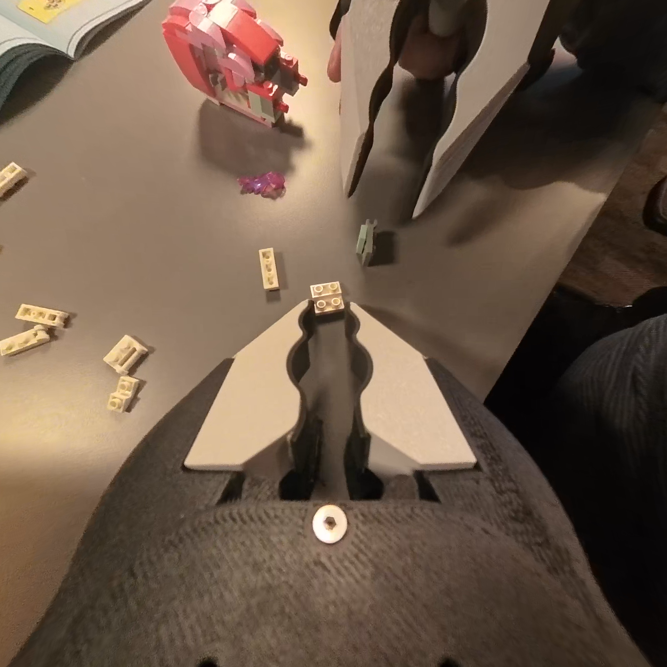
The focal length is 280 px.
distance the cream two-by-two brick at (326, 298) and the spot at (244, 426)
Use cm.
Estimated: 9.3 centimeters.

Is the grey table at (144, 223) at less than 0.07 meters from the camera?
Nope

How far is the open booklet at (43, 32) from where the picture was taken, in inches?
Roughly 7.7 inches from the viewpoint.

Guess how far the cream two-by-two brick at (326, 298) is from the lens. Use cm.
It's roughly 15.3 centimeters from the lens.

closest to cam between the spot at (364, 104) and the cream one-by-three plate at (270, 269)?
Pretty sure it's the spot at (364, 104).

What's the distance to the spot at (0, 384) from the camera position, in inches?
I'd estimate 5.6 inches.

